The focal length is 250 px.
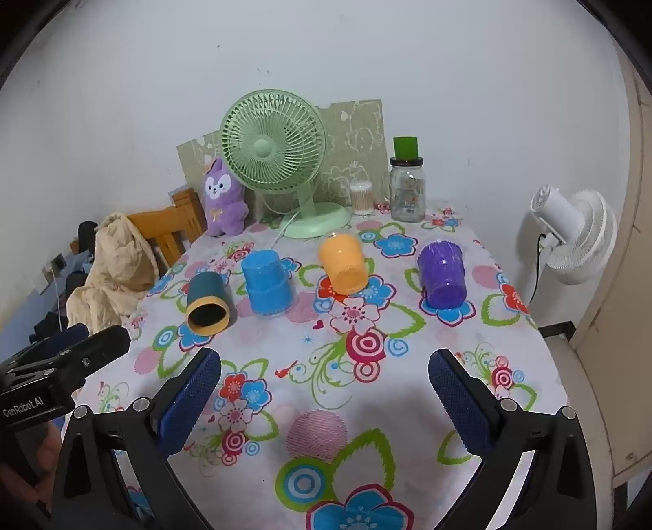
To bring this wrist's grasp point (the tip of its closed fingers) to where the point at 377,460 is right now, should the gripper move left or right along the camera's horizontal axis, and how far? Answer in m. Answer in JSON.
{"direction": "right", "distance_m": 0.046}

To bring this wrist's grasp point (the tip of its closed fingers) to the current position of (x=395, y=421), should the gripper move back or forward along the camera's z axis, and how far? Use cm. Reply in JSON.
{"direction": "forward", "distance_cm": 7.4}

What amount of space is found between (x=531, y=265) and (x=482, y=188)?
38.8cm

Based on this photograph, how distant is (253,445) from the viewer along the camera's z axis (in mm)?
202

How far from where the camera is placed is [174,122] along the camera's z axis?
1.796 feet

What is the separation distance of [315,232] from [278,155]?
19.1 centimetres

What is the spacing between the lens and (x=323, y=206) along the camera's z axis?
61.8 cm

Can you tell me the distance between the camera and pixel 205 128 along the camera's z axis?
0.563 m

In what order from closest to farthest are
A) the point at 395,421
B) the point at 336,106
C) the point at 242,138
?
the point at 395,421
the point at 242,138
the point at 336,106

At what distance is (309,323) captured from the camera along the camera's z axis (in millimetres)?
333

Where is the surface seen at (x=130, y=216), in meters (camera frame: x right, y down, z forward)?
(-0.719, -0.232, 0.707)

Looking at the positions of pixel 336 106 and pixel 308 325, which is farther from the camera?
pixel 336 106

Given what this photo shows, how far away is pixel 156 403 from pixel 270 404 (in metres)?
0.197

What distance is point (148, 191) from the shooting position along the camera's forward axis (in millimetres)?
688

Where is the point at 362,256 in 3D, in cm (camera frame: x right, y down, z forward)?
(5.7, -3.3, 36.3)

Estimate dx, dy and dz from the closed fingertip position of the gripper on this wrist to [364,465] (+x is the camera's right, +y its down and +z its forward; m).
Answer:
(0.035, 0.127, 0.045)

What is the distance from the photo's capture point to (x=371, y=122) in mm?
529

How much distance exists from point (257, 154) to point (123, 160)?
0.669m

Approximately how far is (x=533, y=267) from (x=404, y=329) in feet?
2.587

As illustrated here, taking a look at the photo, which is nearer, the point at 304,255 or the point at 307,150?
the point at 307,150

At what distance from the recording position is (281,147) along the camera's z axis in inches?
15.60

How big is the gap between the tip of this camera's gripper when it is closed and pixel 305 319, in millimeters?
212

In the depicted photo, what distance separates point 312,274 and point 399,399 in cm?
25.6

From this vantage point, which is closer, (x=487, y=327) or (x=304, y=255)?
(x=487, y=327)

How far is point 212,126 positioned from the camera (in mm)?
562

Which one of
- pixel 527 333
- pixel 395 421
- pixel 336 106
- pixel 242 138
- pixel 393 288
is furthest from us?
pixel 336 106

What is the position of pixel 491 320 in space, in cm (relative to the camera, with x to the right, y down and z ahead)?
(22.0, 5.4, 27.2)
